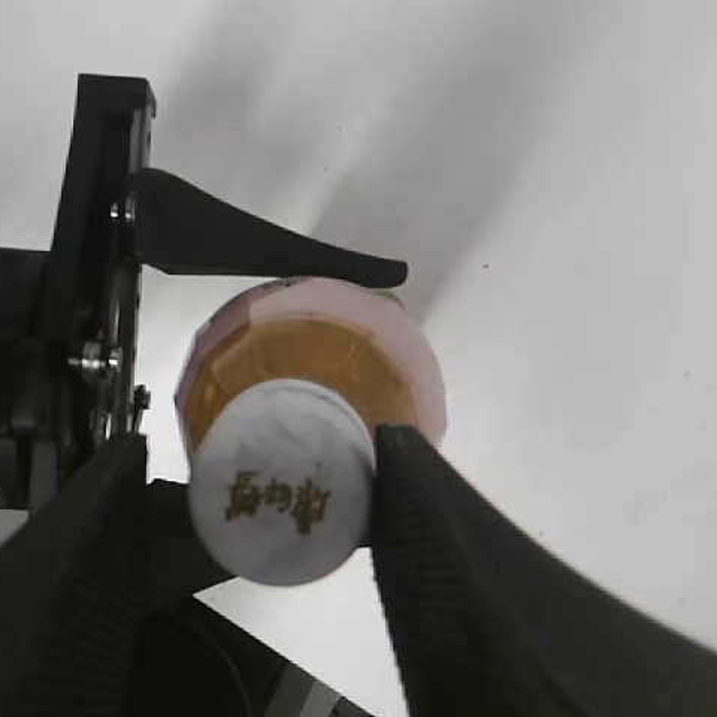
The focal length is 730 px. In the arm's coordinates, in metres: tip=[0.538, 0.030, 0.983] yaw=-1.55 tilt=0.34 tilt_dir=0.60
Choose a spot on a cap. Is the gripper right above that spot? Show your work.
Cap: pixel (281, 504)
Spot straight below the gripper: (260, 485)
Offset right in the image ~ 0.005 m
Offset up in the image ~ 0.001 m
Image right, in the arm's axes = (cos(yaw), sin(yaw)) = (cos(-1.55), sin(-1.55)) = (0.021, -1.000)
Image up, in the arm's axes = (-sin(yaw), cos(yaw)) = (1.000, 0.021)
Move = offset right * image right + offset up * image up = 0.005 * (0.021, -1.000) + 0.001 * (1.000, 0.021) = (0.001, -0.005) m
Goal = tip + move = (0.538, 0.030) + (0.001, -0.005) = (0.539, 0.025) m
Distance to move = sqrt(0.001**2 + (-0.005)**2) = 0.005 m
Lined up (within 0.02 m)? 0.005 < 0.02, so yes
